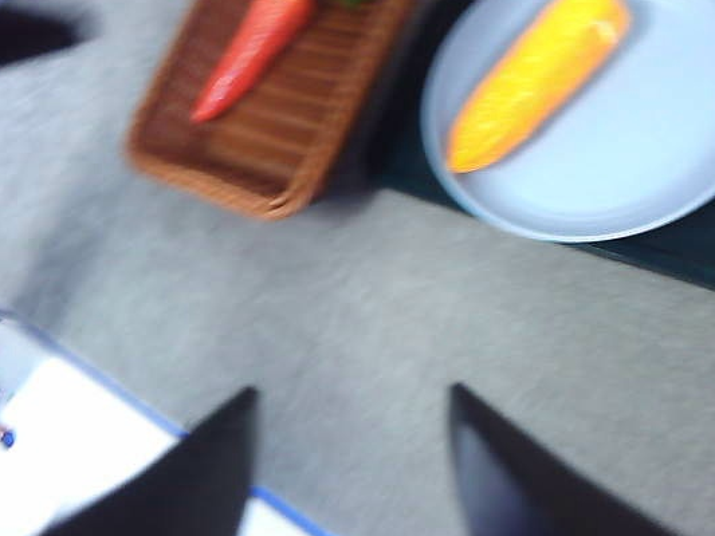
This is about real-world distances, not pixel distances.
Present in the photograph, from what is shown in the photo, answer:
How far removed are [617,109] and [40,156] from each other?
0.557 m

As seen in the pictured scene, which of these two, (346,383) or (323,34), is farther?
(323,34)

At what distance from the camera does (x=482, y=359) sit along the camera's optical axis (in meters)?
0.371

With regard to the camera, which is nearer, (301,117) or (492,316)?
(492,316)

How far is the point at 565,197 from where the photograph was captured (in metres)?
0.369

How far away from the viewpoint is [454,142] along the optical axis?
0.383m

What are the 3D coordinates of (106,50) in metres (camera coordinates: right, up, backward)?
(-0.265, 0.230, -0.635)

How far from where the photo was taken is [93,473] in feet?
1.559

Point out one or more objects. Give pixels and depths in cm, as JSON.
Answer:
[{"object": "carrot", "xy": [252, 46], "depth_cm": 47.4}]

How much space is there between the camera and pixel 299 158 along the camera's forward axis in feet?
1.518

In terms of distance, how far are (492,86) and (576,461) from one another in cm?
22.2

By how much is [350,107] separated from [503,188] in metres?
0.112

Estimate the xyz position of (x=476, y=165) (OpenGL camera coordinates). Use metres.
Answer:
(0.075, 0.065, -0.382)

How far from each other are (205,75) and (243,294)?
18.9 cm

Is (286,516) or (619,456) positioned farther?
(286,516)

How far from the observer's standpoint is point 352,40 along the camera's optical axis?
47.1 centimetres

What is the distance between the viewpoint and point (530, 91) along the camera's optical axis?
0.359 metres

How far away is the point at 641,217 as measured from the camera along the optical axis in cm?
33.9
